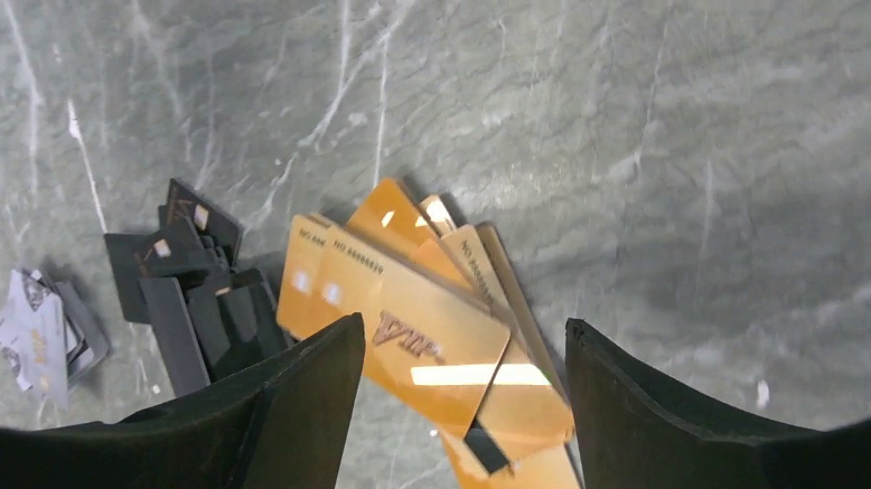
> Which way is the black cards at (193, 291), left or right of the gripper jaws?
Left
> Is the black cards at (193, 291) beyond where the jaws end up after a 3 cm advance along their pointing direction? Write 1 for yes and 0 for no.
1
